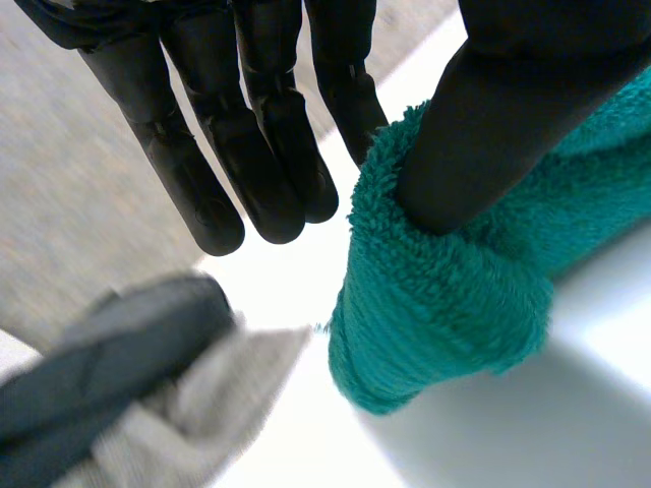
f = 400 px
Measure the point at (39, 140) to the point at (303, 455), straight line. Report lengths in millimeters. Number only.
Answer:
578
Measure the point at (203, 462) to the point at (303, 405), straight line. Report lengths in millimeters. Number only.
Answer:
68
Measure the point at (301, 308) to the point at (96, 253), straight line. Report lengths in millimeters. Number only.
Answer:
447
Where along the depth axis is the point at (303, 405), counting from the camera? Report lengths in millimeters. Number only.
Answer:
237
